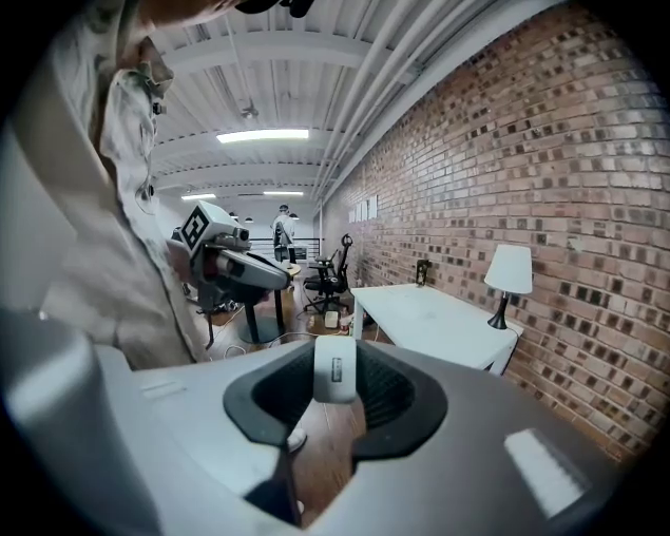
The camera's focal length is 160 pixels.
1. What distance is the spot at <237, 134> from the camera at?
Estimated at 1.47 metres.
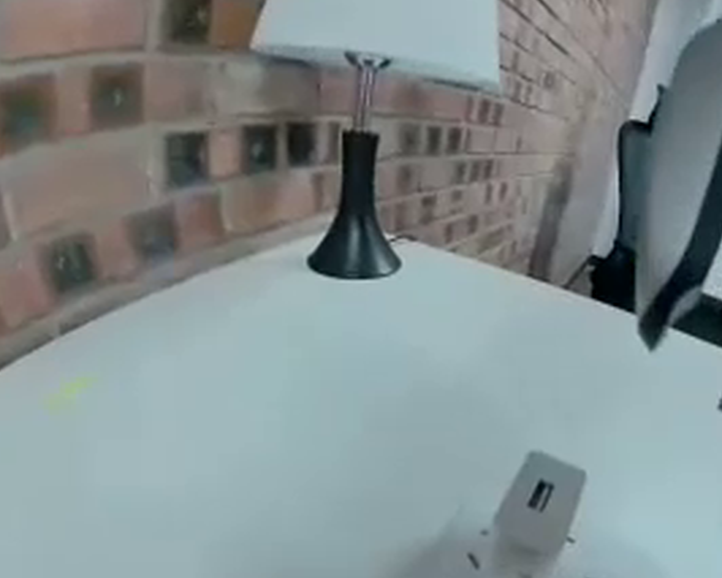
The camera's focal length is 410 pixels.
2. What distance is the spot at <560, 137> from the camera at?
Estimated at 1.24 metres.
